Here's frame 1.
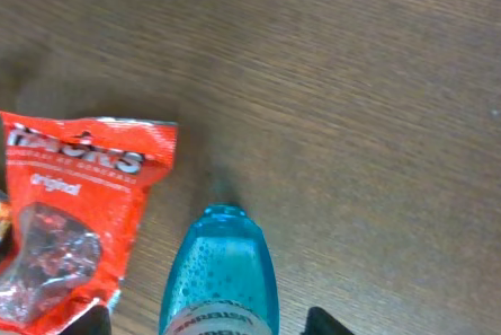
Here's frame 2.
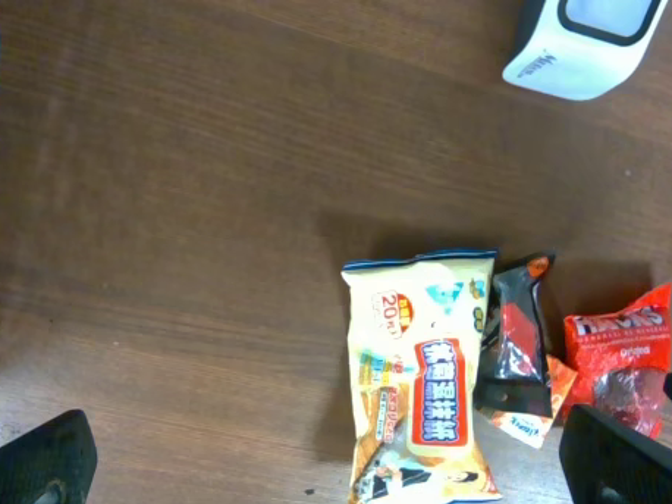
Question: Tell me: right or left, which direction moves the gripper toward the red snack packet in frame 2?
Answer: right

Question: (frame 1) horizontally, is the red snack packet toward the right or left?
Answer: left

